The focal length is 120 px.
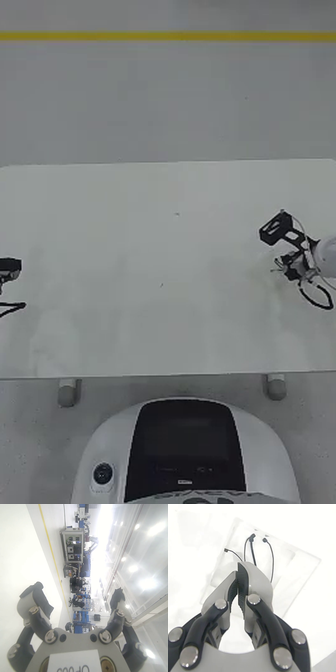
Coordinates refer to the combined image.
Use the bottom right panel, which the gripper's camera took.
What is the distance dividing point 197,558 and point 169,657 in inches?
4.45

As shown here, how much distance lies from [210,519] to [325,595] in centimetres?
19.3

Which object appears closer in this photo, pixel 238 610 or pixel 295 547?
pixel 295 547

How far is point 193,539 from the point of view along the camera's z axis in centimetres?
13.5

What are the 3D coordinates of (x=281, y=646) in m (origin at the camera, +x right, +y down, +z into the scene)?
(0.014, 0.028, 0.067)

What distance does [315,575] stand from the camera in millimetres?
183

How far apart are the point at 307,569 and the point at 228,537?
11.6cm

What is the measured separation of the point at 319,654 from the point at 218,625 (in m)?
0.236

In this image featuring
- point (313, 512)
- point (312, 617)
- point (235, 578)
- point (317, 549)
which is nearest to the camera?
point (235, 578)

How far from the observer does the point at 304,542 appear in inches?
6.25

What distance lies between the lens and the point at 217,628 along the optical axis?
8.3 centimetres

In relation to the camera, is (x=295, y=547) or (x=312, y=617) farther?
(x=312, y=617)

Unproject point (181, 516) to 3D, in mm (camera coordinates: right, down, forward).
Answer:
(-81, -82, 121)

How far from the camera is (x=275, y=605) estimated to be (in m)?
0.196

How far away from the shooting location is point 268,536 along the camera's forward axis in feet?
0.485

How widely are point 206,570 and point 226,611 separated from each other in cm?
9.2

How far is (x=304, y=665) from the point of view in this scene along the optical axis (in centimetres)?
6.8

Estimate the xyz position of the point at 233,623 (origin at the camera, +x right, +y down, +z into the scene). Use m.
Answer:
(-0.030, 0.054, 0.199)

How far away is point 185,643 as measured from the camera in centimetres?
6.4

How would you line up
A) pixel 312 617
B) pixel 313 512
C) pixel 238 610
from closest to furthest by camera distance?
pixel 313 512 < pixel 238 610 < pixel 312 617

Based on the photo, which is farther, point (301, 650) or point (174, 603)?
point (174, 603)

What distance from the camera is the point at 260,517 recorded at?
136 millimetres

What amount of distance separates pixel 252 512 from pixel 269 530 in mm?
31
